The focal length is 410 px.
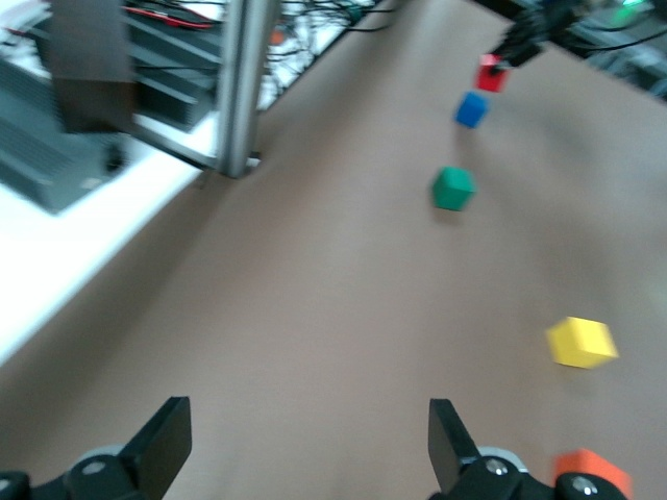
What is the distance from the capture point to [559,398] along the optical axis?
1.698 feet

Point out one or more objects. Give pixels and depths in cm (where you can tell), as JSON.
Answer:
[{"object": "blue cube", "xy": [471, 107], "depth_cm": 83.2}, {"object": "red block", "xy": [491, 72]}, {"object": "metal post", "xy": [245, 82], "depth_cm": 44.3}]

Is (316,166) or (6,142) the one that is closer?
(6,142)

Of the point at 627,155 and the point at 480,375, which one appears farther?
the point at 627,155

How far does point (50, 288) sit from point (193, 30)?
487 millimetres

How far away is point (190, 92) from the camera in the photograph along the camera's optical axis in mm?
569

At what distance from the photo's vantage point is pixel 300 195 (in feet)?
1.937

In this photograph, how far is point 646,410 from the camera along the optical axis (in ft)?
1.794

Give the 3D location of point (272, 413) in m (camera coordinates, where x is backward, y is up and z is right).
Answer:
(-0.403, -0.159, -0.064)

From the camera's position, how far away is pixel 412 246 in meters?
0.599

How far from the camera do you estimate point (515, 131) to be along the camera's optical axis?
91.1 centimetres

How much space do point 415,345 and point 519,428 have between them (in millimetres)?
154

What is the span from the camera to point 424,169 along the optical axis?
722mm

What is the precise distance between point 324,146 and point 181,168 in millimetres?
238

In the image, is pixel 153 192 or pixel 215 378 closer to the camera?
pixel 215 378

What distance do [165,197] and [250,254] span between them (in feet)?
0.433

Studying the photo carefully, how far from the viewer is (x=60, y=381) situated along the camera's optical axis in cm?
36.2

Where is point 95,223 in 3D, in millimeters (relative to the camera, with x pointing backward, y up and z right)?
(-459, 36, -276)
